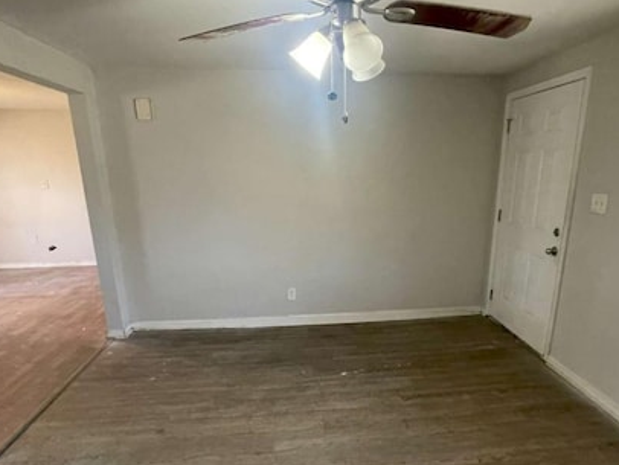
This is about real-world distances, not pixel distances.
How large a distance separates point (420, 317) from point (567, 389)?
60.1 inches

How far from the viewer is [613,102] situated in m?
2.35

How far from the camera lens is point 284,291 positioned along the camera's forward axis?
3.81 m

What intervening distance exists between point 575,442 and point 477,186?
234cm

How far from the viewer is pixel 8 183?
255 inches

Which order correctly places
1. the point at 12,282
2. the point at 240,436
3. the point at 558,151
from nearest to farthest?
the point at 240,436 → the point at 558,151 → the point at 12,282

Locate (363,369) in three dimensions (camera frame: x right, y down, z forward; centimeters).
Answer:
(41, 103, 292)

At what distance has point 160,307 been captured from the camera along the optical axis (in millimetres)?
3812

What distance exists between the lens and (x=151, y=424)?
240 cm

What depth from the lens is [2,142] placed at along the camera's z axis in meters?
6.39

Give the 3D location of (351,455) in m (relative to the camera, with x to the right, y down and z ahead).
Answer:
(0.23, 1.18, 2.02)

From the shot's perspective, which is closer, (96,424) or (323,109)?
(96,424)

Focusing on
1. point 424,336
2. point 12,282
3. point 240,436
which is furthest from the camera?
point 12,282

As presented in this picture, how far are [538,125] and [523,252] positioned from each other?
997 millimetres

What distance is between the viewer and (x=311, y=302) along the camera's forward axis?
3847 mm

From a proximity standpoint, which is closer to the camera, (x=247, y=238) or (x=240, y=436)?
(x=240, y=436)

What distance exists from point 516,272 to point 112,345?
138 inches

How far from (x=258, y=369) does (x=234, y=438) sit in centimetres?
78

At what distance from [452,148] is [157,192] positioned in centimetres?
258

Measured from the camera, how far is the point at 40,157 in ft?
21.1

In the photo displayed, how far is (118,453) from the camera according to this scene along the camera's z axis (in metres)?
2.16

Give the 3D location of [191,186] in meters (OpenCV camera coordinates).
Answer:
(-0.97, -0.36, 3.64)
